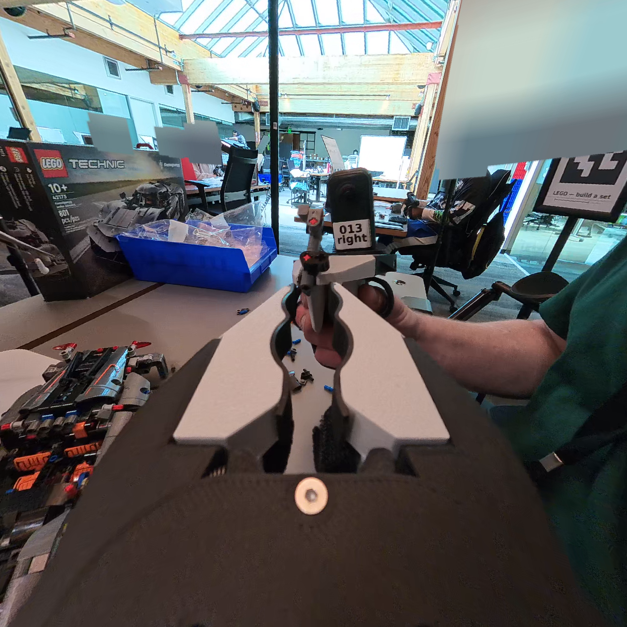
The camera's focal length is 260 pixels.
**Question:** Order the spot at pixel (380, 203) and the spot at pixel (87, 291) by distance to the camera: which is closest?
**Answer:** the spot at pixel (87, 291)

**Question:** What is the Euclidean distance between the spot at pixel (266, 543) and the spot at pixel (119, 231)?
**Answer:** 69.6cm

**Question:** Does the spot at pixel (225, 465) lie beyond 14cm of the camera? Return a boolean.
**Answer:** false

